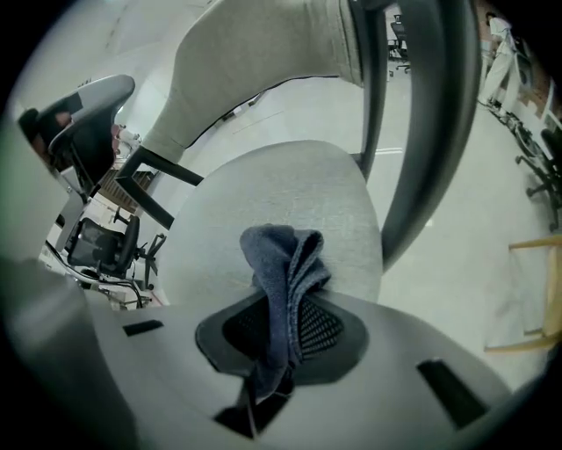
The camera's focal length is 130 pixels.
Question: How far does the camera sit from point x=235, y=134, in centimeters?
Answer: Point x=235, y=134 sits about 174.2 centimeters away.

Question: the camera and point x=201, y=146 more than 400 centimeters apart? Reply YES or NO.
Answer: NO

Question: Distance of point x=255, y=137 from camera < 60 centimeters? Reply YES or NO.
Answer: NO

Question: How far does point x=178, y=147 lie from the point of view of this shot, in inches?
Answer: 10.9 inches or so.

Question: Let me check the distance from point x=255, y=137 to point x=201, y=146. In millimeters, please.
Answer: 1833 millimeters

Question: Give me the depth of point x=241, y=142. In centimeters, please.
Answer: Looks like 148.5 centimeters.

